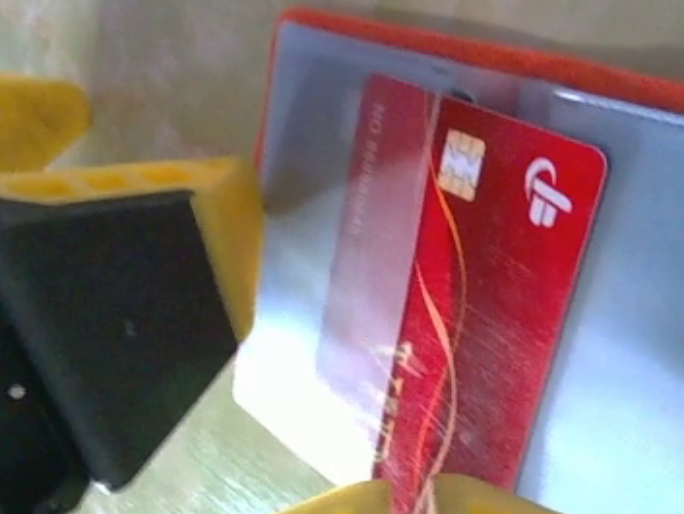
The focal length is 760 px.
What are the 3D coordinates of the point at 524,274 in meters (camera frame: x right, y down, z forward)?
(0.033, 0.003, 0.135)

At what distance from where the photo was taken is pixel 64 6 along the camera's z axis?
0.805 ft

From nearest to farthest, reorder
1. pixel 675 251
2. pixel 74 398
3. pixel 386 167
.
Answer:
1. pixel 675 251
2. pixel 74 398
3. pixel 386 167

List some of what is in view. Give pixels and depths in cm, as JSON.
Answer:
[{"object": "red credit card", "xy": [479, 295], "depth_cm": 14.3}]

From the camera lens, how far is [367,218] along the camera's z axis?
6.39 inches

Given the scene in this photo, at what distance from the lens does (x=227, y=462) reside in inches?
8.63

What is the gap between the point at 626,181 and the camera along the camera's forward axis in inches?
4.66

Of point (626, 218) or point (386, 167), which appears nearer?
point (626, 218)

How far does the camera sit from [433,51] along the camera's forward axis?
14.6cm

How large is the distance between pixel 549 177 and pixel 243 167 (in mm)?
69

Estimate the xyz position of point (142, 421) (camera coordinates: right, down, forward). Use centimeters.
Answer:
(-3.7, 3.0, 14.4)

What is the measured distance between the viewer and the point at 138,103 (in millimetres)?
224

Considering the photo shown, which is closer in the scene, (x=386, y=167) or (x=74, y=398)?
(x=74, y=398)

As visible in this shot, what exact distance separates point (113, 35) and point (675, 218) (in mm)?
177

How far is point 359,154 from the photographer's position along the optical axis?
161 mm

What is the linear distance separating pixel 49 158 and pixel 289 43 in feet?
0.34

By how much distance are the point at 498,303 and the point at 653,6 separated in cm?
5.8

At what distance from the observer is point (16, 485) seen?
13.8 cm
